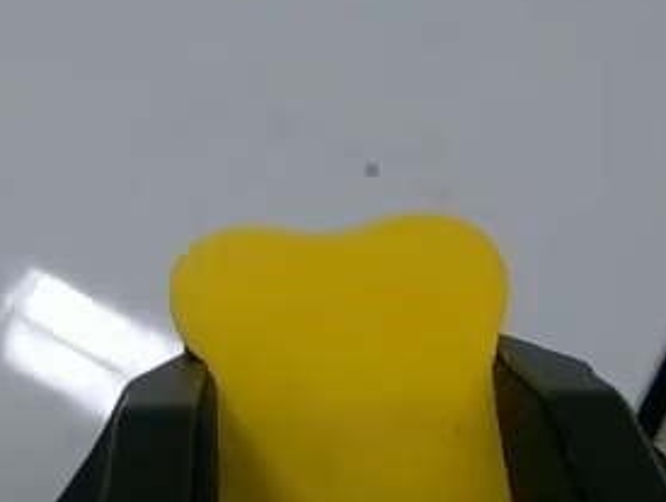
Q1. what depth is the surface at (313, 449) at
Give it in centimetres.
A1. roughly 9.1 cm

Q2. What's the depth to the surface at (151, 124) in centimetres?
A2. roughly 21.1 cm

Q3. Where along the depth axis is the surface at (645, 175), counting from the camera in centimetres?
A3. roughly 19.6 cm

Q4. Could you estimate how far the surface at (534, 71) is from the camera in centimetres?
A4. roughly 20.7 cm

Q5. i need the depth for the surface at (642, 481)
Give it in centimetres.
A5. roughly 7.2 cm

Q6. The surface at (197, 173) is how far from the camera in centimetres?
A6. roughly 20.6 cm

